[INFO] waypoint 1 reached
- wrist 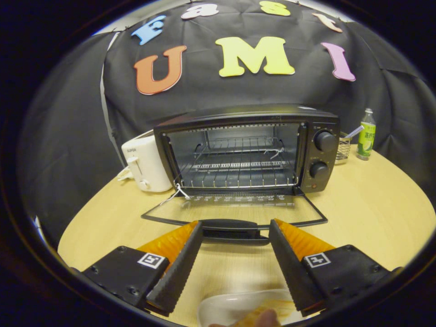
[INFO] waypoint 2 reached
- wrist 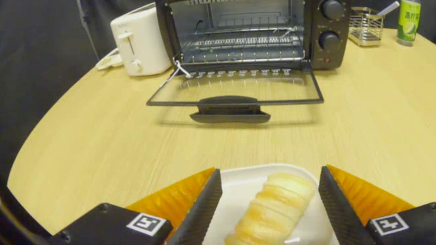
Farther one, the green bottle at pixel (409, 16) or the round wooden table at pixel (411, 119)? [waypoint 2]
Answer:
The green bottle
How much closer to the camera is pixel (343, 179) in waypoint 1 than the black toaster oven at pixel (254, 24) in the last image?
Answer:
225 mm
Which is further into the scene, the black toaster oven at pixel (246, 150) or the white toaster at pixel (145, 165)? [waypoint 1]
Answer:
The black toaster oven
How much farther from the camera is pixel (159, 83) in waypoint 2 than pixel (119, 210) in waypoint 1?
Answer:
113 mm
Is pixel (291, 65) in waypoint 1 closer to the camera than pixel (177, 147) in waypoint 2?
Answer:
No
